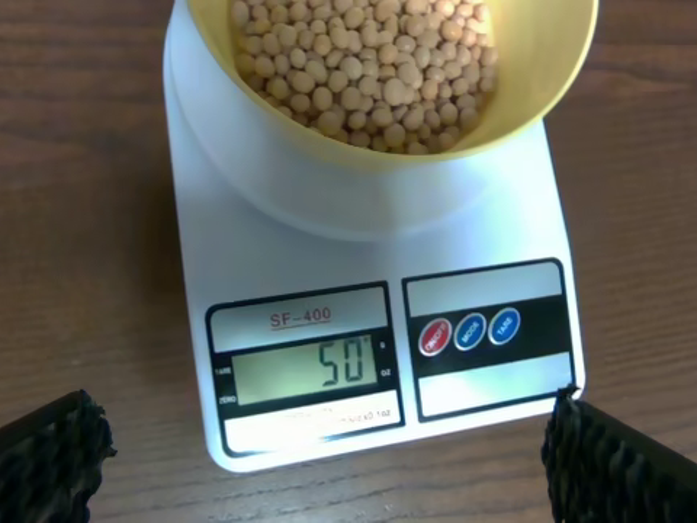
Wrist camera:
How far does the scale at column 487, row 392 sit from point column 349, row 128? No need to be exact. 11 cm
How far away from the viewer does the scale at column 487, row 392 sit? No need to be exact. 19 cm
Find the distance between point column 249, row 92 and the camera. No need to be exact. 12 cm
